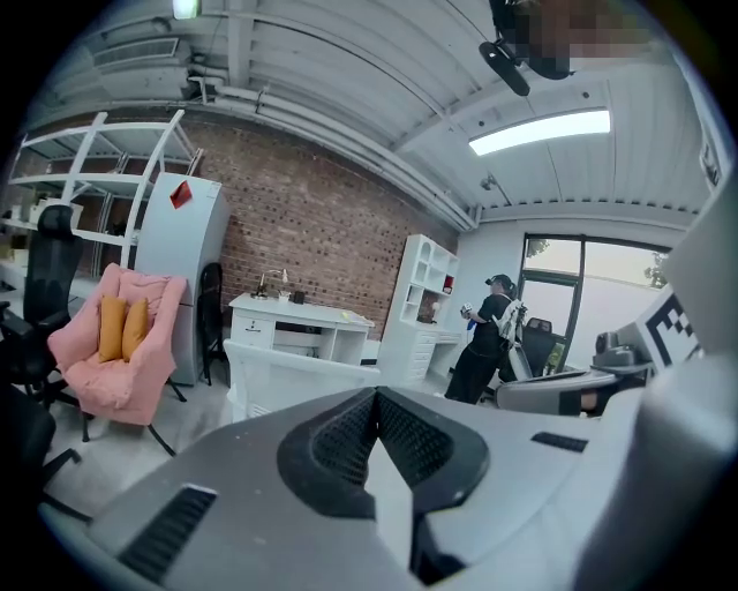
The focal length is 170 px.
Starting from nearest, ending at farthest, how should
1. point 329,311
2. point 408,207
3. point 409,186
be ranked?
1. point 329,311
2. point 409,186
3. point 408,207

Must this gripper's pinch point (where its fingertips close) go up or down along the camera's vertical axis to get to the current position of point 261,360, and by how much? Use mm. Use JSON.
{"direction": "down", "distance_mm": 116}

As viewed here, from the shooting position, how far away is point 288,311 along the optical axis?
1353 mm

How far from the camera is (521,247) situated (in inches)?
81.83

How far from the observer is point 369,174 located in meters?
1.937

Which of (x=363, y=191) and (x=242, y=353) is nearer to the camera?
(x=242, y=353)

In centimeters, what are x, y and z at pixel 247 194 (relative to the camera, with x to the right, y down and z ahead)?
(-122.5, -101.3, 135.6)

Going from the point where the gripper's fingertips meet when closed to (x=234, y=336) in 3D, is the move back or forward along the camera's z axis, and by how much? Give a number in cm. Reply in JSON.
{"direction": "forward", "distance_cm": 97.3}

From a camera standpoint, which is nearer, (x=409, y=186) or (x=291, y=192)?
(x=291, y=192)

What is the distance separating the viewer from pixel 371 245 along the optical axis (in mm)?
2130

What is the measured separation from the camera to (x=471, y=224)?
2.415 metres

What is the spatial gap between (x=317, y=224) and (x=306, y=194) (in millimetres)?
354

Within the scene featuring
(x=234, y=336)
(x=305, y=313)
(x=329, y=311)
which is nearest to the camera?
(x=234, y=336)

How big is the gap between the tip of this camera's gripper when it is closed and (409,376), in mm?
2088

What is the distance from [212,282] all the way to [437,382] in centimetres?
279.9

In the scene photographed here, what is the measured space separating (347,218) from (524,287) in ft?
8.906

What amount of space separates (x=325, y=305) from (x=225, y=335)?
113.5cm

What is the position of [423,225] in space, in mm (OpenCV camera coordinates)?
(807, -1088, 2489)

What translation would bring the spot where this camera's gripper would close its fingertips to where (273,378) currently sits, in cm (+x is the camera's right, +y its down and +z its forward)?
(-28.6, 18.0, 32.2)

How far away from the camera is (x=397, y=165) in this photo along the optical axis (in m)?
1.717

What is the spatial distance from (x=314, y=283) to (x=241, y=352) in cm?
154.0

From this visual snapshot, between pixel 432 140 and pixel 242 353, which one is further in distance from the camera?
pixel 432 140

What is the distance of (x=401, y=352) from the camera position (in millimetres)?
2003

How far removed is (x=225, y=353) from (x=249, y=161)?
198.2 cm

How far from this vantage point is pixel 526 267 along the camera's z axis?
210.0cm

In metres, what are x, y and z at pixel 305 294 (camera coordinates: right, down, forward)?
(-0.727, -0.017, 1.837)

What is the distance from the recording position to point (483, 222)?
250.2cm
